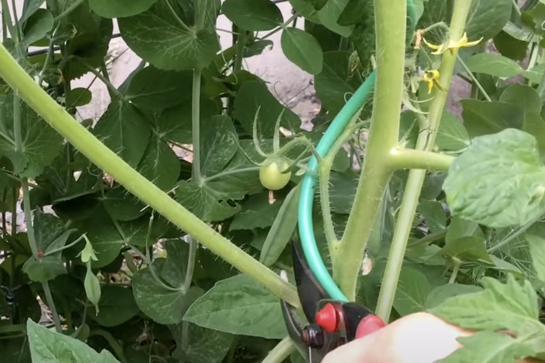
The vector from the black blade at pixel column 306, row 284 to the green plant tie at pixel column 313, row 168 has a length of 4.7 cm.
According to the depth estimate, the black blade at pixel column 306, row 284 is 34.3 cm from the camera.
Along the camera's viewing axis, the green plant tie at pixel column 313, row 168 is 36.6 cm out.
